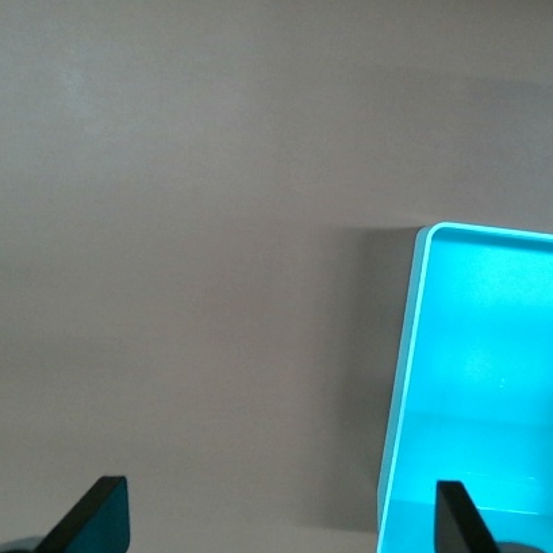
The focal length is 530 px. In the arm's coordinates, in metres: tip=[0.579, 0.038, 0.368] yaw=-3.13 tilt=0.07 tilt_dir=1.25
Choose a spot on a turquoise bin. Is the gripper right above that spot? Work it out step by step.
Turquoise bin: at (550, 346)
Where the gripper would land: (314, 298)
Gap right in the image ≈ 0.231 m
Gap up in the image ≈ -0.049 m
Image right, in the arm's axes = (cos(yaw), sin(yaw)) = (cos(-3.13), sin(-3.13)) = (-1.000, -0.012)
Image up, in the arm's axes = (-sin(yaw), cos(yaw)) = (0.012, -1.000)
Move = gap right · image right + gap up · image up = 0.231 · (-1.000, -0.012) + (-0.049) · (0.012, -1.000) = (-0.232, 0.046) m
Goal = tip + move = (0.579, 0.038) + (-0.232, 0.046) = (0.347, 0.084) m
Distance to move = √((-0.232)² + 0.046²) = 0.237 m
Lined up (within 0.02 m)? 0.237 ≥ 0.02, so no
